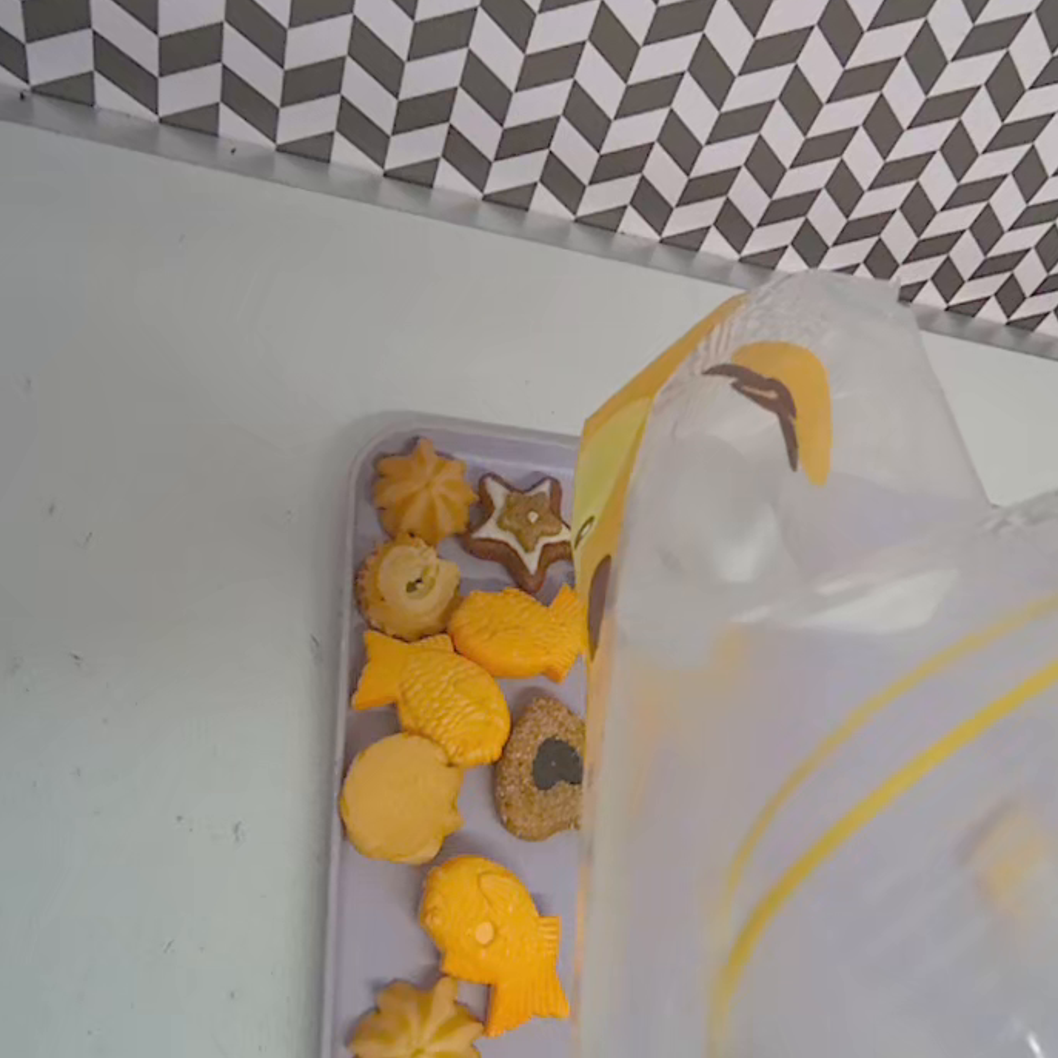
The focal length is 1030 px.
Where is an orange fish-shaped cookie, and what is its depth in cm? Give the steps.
Location: (493, 938)
Opposite edges: (445, 971), (547, 918)
Size in the image = sqrt((547 - 445)^2 + (971 - 918)^2) = 115 px
Real size: about 3.9 cm
Depth = focal length * real size / size in the image = 1030 * 3.9 / 115 = 34.9 cm
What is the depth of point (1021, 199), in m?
0.602
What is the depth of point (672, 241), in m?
0.592
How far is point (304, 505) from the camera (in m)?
0.423
